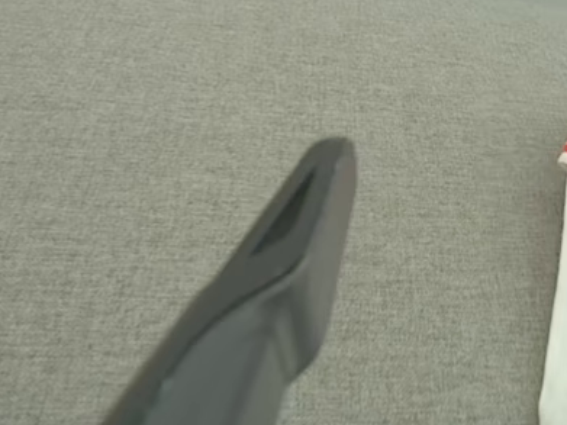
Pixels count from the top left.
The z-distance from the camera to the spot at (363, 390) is 20 centimetres.
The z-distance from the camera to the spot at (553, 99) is 30 centimetres.
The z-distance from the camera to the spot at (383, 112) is 29 centimetres.
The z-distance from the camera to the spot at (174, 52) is 31 centimetres.
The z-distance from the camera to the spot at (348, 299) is 22 centimetres.
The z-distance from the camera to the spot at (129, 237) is 24 centimetres.
